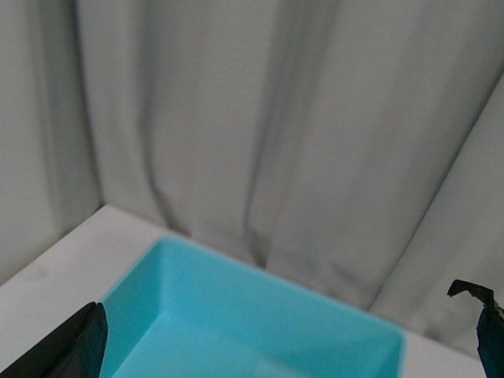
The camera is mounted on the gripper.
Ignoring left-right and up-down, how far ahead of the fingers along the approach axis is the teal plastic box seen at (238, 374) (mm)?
228 millimetres.

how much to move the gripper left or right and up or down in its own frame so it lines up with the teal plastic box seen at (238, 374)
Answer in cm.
1.2 centimetres to the left, then 29.2 centimetres down.

